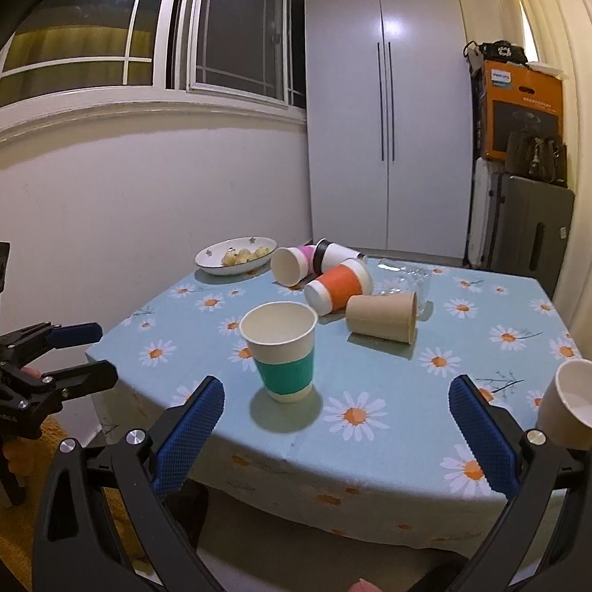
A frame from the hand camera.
Would pushing the tan cup located at [382, 315] toward the teal-banded paper cup located at [278, 331] send it rightward in this image?
1) yes
2) no
-> 2
If objects are stored in an array ordered by image column, with index 0 at the left, which gets index 0: the tan cup located at [382, 315] or the teal-banded paper cup located at [278, 331]?
1) the tan cup
2) the teal-banded paper cup
-> 2
